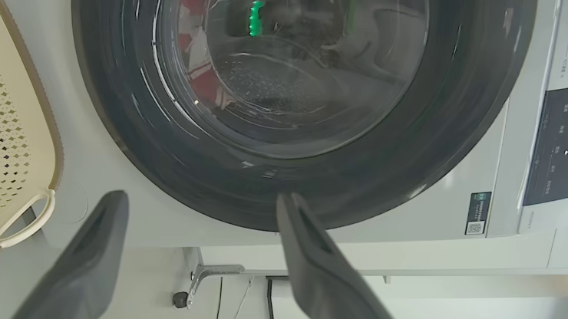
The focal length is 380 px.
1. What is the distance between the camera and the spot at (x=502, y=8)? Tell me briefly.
It's 39.9 centimetres away.
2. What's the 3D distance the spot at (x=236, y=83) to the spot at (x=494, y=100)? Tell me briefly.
Estimated: 29.3 centimetres.
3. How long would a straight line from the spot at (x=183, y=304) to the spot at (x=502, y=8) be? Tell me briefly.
About 133.0 centimetres, straight-line.
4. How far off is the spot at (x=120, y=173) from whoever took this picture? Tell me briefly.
Estimated at 50.4 centimetres.
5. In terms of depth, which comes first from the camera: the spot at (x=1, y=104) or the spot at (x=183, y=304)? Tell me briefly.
Going with the spot at (x=1, y=104).
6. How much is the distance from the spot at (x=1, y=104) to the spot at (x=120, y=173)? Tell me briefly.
They're about 18.0 centimetres apart.
